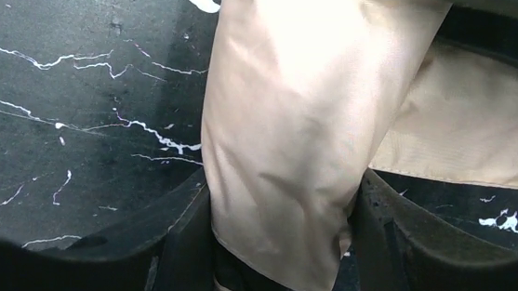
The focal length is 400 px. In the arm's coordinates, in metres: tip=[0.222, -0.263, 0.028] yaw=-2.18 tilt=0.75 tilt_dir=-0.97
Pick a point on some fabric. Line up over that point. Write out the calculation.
Fabric: at (338, 97)
Where the gripper would land: (288, 167)
Gap right in the picture ≈ 0.000 m
Gap up in the picture ≈ 0.032 m
Picture right, in the arm's axes = (cos(yaw), sin(yaw)) = (cos(-2.18), sin(-2.18)) = (-0.572, -0.820)
Picture up, in the arm's axes = (-sin(yaw), cos(yaw)) = (0.820, -0.572)
Move = gap right × picture right + gap up × picture up = 0.000 × (-0.572, -0.820) + 0.032 × (0.820, -0.572) = (0.026, -0.018) m
Target = tip + move = (0.222, -0.263) + (0.026, -0.018) = (0.248, -0.281) m
Length of the move = √(0.026² + (-0.018)²) = 0.032 m
Lined up before moving (within 0.02 m)? 0.032 ≥ 0.02, so no
